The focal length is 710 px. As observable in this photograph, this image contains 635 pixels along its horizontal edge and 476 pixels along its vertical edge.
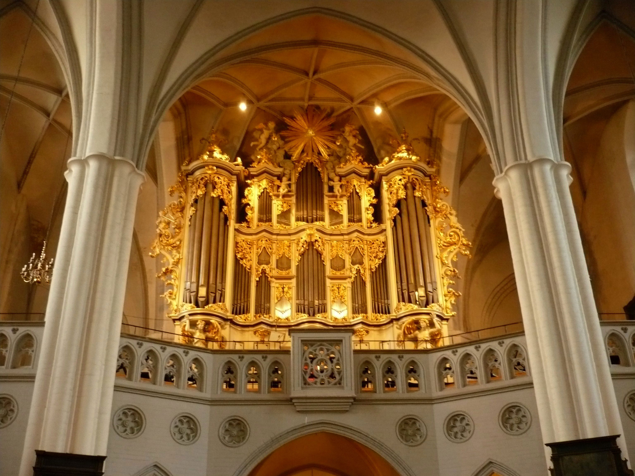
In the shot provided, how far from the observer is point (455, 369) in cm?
1329

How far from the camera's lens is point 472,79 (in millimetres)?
14062

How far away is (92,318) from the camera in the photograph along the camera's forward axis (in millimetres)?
11055

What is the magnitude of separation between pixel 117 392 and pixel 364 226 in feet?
22.7

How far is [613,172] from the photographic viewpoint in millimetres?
17266

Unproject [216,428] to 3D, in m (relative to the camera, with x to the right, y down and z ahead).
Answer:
(-1.81, 3.42, 12.77)

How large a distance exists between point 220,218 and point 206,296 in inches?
86.7

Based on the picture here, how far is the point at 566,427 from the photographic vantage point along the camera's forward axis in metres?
10.7

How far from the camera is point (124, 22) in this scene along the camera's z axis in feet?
43.0

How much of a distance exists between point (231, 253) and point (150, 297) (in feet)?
13.0

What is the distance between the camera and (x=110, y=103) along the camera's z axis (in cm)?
1275

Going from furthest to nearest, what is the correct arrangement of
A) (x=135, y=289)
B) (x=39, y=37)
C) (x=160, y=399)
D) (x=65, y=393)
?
(x=135, y=289), (x=39, y=37), (x=160, y=399), (x=65, y=393)

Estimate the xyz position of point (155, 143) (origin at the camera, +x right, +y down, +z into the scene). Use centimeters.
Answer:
(-413, -242, 1814)

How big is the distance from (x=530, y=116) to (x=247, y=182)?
714cm

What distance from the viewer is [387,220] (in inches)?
650

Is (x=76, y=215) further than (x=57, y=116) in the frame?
No

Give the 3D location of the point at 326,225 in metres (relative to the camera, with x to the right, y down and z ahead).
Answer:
(0.21, -0.29, 16.66)

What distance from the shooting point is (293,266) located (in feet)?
52.3

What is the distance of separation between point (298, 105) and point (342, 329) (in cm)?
752

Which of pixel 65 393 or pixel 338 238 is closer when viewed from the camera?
pixel 65 393

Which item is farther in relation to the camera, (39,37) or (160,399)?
(39,37)

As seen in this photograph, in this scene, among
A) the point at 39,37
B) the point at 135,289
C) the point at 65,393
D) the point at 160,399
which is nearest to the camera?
the point at 65,393

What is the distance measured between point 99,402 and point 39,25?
8.05 meters
